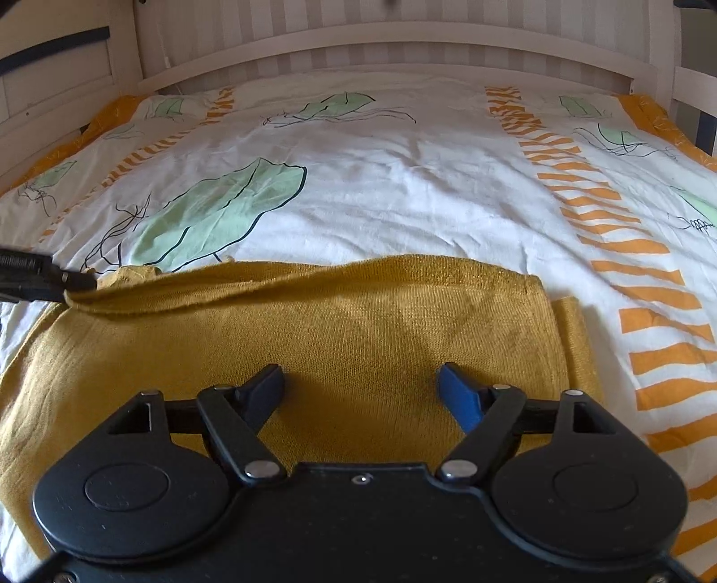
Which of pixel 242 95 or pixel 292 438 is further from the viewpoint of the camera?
pixel 242 95

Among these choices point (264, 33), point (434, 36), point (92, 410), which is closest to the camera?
point (92, 410)

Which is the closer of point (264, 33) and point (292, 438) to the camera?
point (292, 438)

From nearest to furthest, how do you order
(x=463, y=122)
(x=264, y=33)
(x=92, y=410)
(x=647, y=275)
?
(x=92, y=410)
(x=647, y=275)
(x=463, y=122)
(x=264, y=33)

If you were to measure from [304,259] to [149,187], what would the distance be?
1.366 ft

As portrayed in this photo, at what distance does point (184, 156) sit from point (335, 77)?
52.8 cm

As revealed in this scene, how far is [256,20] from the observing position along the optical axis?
2.599 feet

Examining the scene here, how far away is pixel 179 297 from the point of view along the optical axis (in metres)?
0.17

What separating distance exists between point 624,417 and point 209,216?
1.261ft

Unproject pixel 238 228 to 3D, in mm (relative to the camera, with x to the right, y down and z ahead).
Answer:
(-114, -60, 290)

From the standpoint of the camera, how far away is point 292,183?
34.5 centimetres

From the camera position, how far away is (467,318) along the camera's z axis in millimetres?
161

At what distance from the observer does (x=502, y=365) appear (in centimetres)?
13.9

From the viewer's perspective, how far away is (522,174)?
33.1 centimetres

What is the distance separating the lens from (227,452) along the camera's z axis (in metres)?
0.06

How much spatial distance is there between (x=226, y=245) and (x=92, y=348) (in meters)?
0.15

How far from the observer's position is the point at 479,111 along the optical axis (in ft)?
2.04

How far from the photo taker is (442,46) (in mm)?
774

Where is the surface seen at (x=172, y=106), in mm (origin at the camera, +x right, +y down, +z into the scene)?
(-646, -636, 872)

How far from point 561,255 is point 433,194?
128 millimetres

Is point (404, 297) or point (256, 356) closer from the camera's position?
point (256, 356)

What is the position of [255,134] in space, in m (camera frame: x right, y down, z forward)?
(-0.214, -0.316, 0.590)

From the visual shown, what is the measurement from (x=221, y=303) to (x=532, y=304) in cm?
17.0
